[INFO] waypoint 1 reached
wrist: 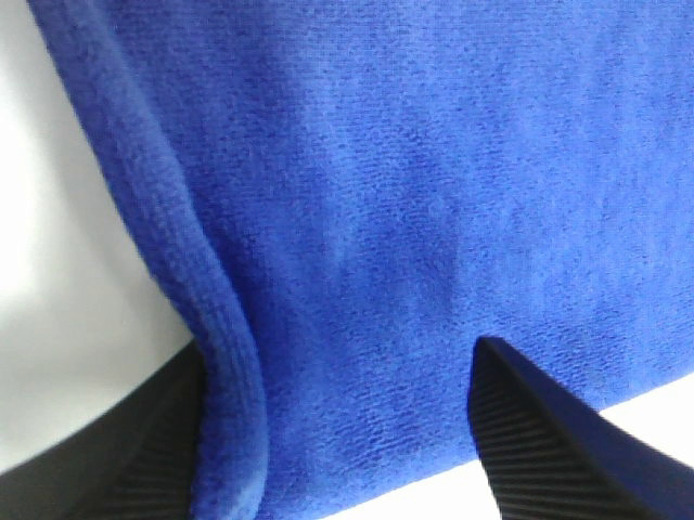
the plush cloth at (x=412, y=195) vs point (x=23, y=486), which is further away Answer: The plush cloth at (x=412, y=195).
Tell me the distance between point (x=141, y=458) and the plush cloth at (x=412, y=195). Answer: 87 mm.
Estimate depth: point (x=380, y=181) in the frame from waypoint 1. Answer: 133 mm.
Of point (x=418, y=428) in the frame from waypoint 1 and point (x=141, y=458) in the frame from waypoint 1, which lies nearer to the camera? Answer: Point (x=141, y=458) in the frame from waypoint 1.
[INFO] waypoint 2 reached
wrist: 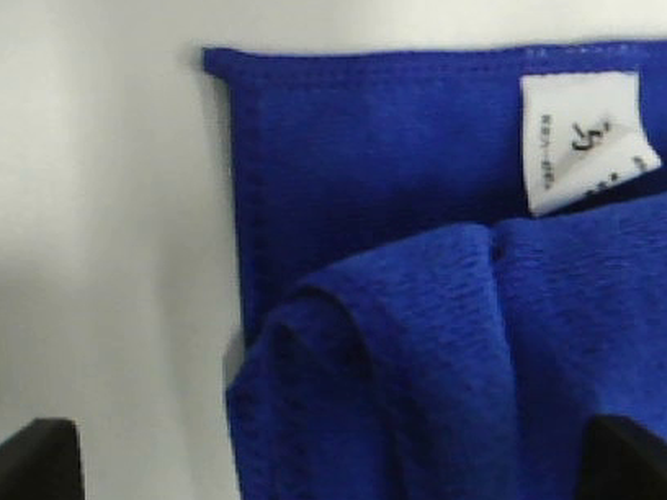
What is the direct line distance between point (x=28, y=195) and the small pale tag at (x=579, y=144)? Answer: 106 mm.
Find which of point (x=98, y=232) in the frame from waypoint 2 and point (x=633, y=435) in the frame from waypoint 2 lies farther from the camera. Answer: Point (x=98, y=232) in the frame from waypoint 2.
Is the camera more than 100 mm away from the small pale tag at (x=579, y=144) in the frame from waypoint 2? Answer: Yes.
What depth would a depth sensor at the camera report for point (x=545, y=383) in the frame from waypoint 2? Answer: 119 mm.
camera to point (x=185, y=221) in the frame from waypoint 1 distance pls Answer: 105 mm.
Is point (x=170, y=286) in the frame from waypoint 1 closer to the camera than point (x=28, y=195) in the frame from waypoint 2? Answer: Yes.
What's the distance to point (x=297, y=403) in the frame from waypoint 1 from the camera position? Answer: 131 mm.
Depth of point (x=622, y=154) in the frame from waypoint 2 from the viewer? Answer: 165 mm.
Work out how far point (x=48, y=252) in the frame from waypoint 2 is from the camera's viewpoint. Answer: 146 mm.
